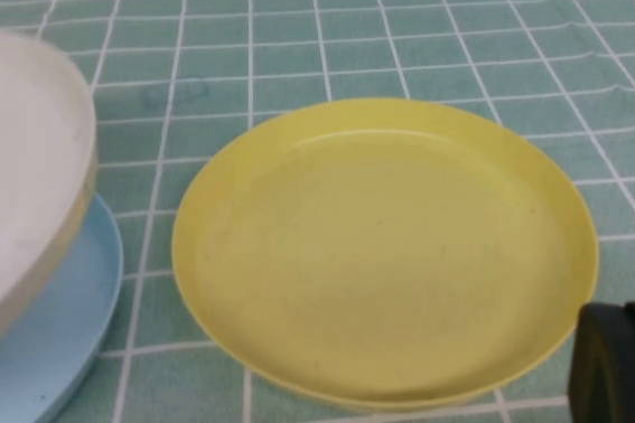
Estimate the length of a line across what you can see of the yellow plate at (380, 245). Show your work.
Actual size ≈ 18.6 cm
Opposite edges: (171, 254), (598, 254)
Apparent size = 598 − 171 = 427 px
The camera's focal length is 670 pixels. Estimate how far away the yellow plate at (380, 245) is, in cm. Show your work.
Distance from the camera = focal length × actual size / apparent size = 670 × 18.6 / 427 = 29.2 cm
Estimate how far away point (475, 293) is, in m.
0.30
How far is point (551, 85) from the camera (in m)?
0.42
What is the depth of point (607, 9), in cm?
48.5
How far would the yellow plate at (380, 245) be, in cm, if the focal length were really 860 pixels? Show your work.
Distance from the camera = focal length × actual size / apparent size = 860 × 18.6 / 427 = 37.5 cm
